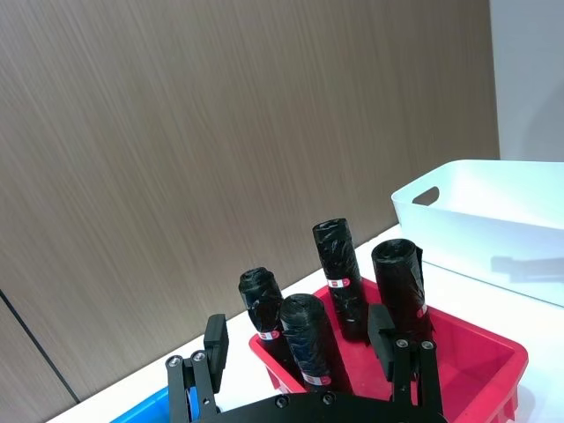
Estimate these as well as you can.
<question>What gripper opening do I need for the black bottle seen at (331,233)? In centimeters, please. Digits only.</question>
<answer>4.3</answer>
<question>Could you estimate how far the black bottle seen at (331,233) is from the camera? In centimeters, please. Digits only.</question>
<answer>42.6</answer>
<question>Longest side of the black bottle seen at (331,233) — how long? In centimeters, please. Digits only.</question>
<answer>15.9</answer>
